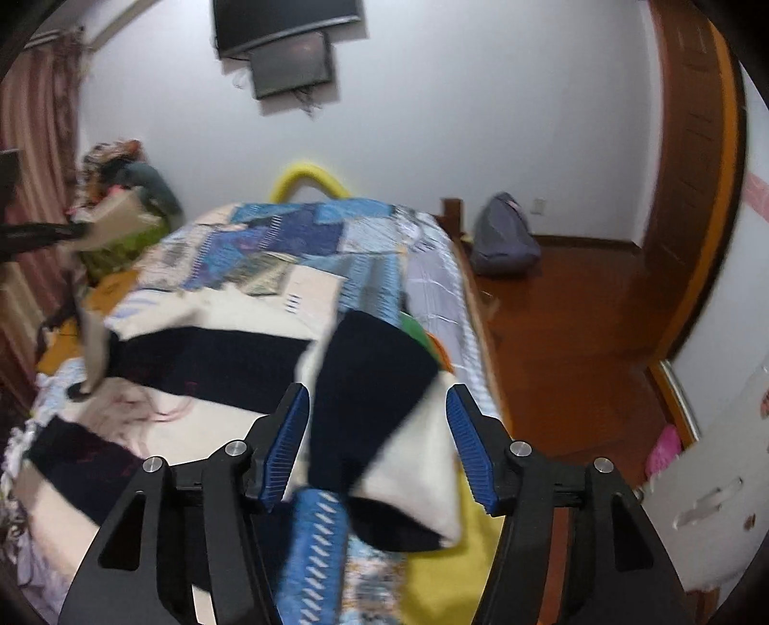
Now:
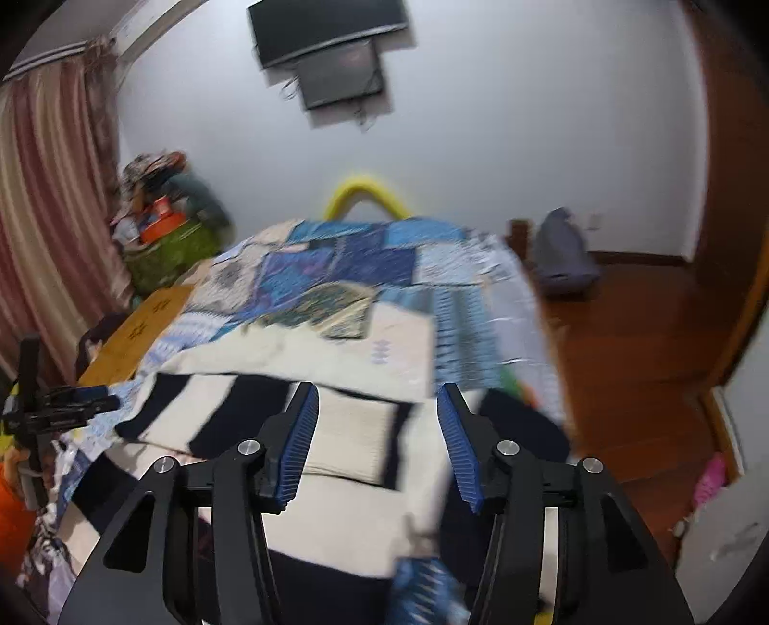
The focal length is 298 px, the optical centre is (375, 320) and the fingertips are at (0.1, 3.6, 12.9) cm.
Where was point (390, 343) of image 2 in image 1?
[301, 297]
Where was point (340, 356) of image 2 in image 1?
[256, 307]
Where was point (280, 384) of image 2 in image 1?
[205, 334]
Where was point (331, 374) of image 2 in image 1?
[247, 322]
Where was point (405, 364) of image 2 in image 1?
[311, 311]
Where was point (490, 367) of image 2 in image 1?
[391, 313]
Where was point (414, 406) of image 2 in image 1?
[311, 342]
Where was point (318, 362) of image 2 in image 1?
[237, 314]
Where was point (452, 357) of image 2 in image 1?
[354, 305]
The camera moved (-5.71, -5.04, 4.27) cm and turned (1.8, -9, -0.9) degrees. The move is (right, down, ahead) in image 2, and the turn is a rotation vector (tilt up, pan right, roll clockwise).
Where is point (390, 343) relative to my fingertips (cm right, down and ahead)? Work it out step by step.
In image 1: (301, 297)
Lens distortion: too large to triangulate
Depth ≈ 37.8 cm
Right of the camera = (x − centre x) × depth ÷ focal length = (390 − 375) × 37.8 ÷ 298 = 1.9 cm
Down from the camera = (y − centre y) × depth ÷ focal length = (343 − 320) × 37.8 ÷ 298 = 2.9 cm
From the fingertips = (right, down, depth) − fingertips = (1.9, 2.9, 37.8) − (0.1, 3.6, 12.9) = (1.8, -0.7, 24.9) cm
Is that point where the fingertips would close? no
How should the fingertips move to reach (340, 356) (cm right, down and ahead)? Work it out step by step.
In image 1: (256, 307)
Lens distortion: small
Without the rotation = (256, 307) rotated by (-1.8, 9, 0.9) degrees = (308, 315)
Disparity in y = 315 − 356 = -41 px
Pixels from centre = 315 − 320 = -5 px
Depth = (focal length × move down − pixels from centre × move ahead) ÷ disparity = (298 × (-5.04) − (-5) × 4.27) ÷ (-41) = (-1501.92 − (-21.35)) ÷ (-41) = -1480.57 ÷ (-41) = 36.1 cm
Right of the camera = (x − centre x) × depth ÷ focal length = (340 − 375) × 36.1 ÷ 298 = -4.2 cm
Down from the camera = (y − centre y) × depth ÷ focal length = (356 − 320) × 36.1 ÷ 298 = 4.4 cm
From the fingertips = (right, down, depth) − fingertips = (-4.2, 4.4, 36.1) − (0.1, 3.6, 12.9) = (-4.3, 0.8, 23.2) cm
Is that point where the fingertips would close? no
